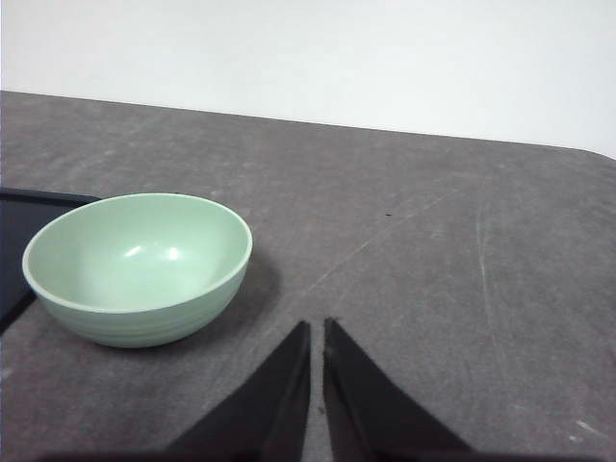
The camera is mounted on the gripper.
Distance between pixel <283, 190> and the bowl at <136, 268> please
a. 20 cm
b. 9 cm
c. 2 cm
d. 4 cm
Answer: a
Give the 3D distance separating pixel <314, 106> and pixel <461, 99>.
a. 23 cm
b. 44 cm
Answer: a
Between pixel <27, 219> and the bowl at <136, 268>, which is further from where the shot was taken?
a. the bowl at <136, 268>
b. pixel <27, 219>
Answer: b
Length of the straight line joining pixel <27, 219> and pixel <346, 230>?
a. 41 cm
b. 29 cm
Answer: b
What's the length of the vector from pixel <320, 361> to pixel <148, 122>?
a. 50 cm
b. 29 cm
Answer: a
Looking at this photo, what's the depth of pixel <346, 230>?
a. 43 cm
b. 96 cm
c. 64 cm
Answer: a
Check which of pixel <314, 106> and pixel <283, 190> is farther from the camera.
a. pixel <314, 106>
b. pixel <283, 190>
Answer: a
